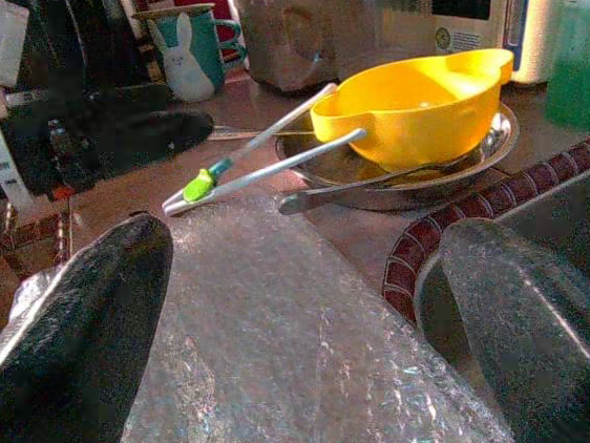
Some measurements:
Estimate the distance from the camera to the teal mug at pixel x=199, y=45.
approximately 18.8in
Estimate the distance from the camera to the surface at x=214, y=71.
approximately 19.8in
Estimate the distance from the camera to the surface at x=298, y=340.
approximately 7.0in
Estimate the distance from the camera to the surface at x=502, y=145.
approximately 10.2in
